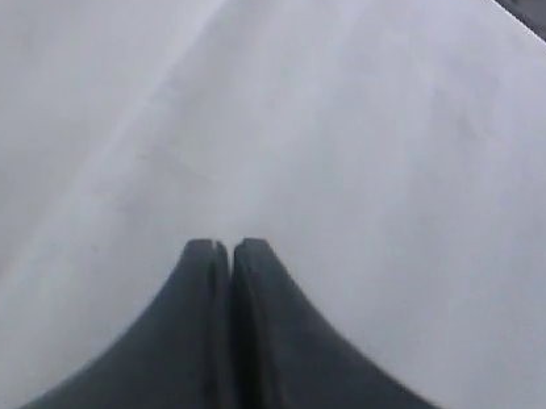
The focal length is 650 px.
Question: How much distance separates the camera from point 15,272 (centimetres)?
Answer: 63.2 cm

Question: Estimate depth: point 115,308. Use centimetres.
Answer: 70.2 cm

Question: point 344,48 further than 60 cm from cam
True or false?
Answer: True

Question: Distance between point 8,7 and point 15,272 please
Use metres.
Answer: 0.262 m

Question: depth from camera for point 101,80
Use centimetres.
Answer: 66.6 cm

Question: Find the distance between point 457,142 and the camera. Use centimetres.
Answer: 92.3 cm

